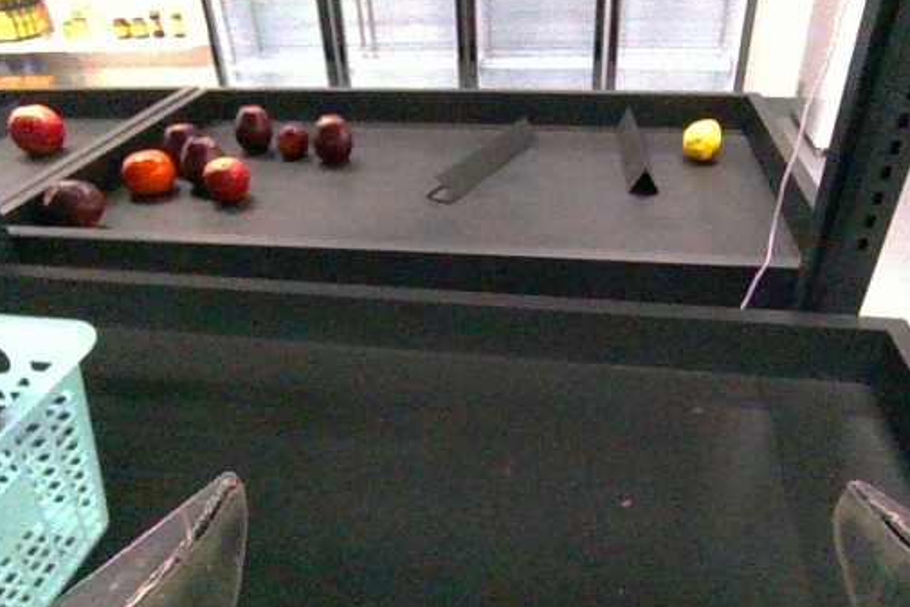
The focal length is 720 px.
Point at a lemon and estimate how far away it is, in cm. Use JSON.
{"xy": [703, 135], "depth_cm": 129.4}
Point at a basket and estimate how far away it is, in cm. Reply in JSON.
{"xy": [6, 510], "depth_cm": 47.2}
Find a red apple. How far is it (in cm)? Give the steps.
Position in the image: (35, 126)
Opposite edges: (36, 105), (36, 155)
Size in pixels = 155 - 105 = 50 px
Real size ≈ 10.3 cm
Depth = focal length × real size / size in pixels = 720 × 10.3 / 50 = 148.3 cm
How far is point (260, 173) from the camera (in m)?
1.32
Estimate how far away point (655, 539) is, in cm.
60.3
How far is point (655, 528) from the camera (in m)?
0.61
